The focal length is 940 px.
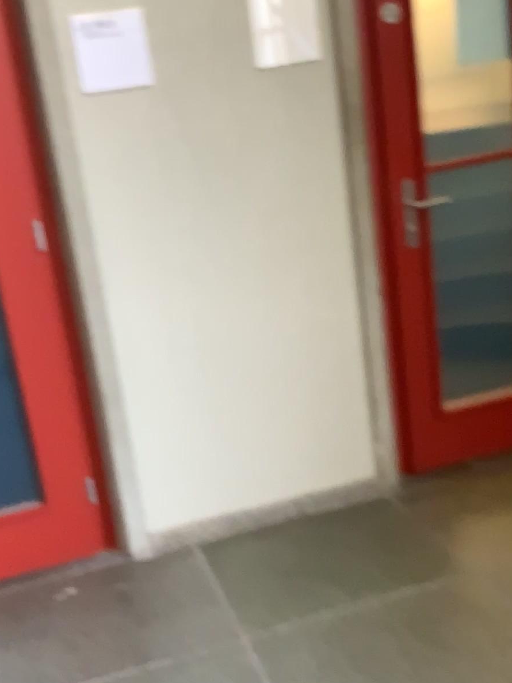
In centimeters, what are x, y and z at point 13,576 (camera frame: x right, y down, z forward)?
(-81, 78, 307)

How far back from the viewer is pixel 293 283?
10.2ft

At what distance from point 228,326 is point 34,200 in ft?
2.38

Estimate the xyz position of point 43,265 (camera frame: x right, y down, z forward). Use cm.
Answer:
(-67, -24, 294)

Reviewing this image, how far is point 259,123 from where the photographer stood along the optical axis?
295 centimetres

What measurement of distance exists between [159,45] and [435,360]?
4.74ft

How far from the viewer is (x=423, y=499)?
3.30 meters

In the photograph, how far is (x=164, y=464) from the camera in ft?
10.2

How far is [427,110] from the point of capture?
10.4 feet

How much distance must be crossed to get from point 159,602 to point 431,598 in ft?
2.69

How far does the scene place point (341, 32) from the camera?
9.70 ft

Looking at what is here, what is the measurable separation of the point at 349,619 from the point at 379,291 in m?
1.15

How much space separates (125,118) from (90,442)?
105 cm

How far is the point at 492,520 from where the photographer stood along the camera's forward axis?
3.08 m

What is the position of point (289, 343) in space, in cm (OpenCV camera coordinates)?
(11, 1, 314)

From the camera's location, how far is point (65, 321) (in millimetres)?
2981

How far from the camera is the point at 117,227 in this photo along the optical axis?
2876 millimetres
